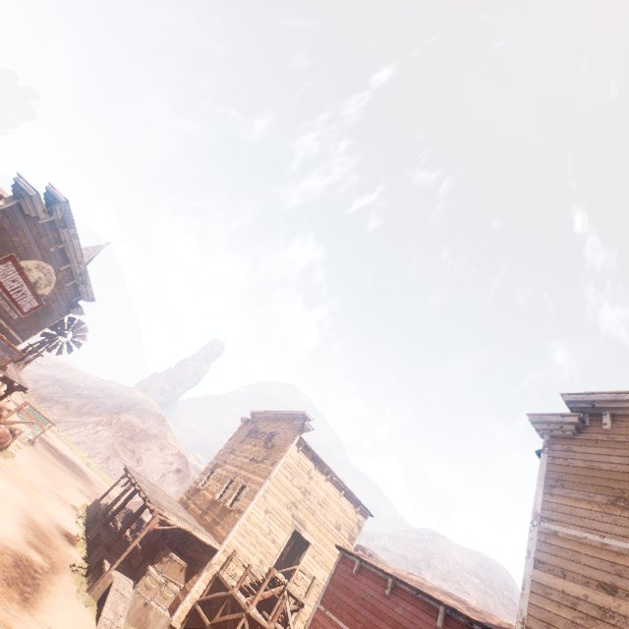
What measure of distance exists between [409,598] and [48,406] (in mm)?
71811

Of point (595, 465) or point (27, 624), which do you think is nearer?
point (595, 465)

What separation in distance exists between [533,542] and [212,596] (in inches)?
573

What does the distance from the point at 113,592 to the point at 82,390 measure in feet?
229

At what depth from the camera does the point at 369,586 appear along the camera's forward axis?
39.4ft

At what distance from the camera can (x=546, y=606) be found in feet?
21.2

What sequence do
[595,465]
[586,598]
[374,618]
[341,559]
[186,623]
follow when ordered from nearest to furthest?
1. [586,598]
2. [595,465]
3. [374,618]
4. [341,559]
5. [186,623]

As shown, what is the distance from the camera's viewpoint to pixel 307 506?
19.6 meters

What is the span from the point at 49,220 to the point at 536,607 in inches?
718

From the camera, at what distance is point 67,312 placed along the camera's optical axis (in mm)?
17891

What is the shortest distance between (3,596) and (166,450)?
52.7 m

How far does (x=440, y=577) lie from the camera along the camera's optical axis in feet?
227

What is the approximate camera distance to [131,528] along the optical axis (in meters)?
24.5

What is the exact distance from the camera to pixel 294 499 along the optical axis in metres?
19.2

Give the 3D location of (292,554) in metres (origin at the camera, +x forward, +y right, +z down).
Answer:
(23.45, -1.65, 17.92)

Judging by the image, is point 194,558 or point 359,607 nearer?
point 359,607

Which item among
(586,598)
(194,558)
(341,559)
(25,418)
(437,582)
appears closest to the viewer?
(586,598)

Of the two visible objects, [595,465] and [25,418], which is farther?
[25,418]

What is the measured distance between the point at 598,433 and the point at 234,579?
17682 mm

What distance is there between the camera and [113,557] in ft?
51.5

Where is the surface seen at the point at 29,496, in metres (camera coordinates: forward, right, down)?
(17.78, -16.09, 10.31)

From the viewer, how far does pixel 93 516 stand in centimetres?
2136

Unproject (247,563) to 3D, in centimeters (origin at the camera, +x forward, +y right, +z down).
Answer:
(1688, -361, 1337)
